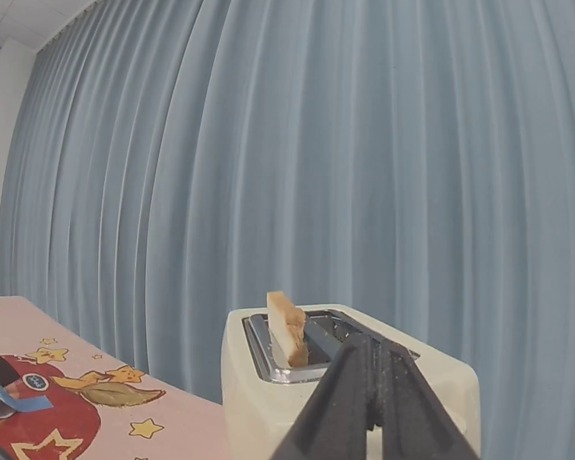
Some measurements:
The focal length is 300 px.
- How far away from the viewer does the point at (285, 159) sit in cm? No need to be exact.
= 92
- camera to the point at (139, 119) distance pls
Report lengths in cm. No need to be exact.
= 132
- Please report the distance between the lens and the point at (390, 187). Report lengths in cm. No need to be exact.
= 78
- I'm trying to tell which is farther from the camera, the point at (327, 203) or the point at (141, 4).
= point at (141, 4)
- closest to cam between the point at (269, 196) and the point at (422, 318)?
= point at (422, 318)
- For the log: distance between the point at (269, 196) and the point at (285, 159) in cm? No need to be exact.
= 12
